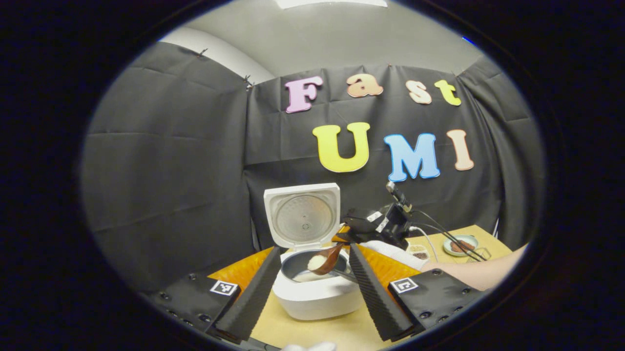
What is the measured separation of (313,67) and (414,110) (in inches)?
78.38

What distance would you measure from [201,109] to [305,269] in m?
1.085

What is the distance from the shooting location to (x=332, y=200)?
1.723ft

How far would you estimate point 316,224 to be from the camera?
1.792 feet

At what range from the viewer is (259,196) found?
0.997 meters

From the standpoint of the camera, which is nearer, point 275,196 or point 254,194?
point 275,196

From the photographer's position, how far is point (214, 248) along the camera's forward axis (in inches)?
26.16

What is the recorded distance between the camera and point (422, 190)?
79.1cm

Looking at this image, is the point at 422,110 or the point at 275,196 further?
the point at 422,110

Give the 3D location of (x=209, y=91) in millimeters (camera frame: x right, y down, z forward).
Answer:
(-642, -617, 679)

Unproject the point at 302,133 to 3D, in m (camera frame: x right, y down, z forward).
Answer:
(-0.060, -0.324, 0.978)

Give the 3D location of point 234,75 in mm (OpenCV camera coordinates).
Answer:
(-609, -912, 855)

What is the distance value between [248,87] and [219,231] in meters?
1.273

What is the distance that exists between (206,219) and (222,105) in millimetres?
803

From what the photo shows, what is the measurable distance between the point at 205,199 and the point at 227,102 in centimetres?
73.3

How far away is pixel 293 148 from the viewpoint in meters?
0.980

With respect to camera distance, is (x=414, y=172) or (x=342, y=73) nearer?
(x=414, y=172)

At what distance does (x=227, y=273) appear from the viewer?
0.275ft

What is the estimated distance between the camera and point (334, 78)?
951 mm

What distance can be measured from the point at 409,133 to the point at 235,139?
3.737ft

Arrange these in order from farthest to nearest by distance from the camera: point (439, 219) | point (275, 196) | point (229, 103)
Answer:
point (229, 103) > point (439, 219) > point (275, 196)

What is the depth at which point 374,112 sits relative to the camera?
881 millimetres

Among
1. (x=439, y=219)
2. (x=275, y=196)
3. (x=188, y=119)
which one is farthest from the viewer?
(x=439, y=219)
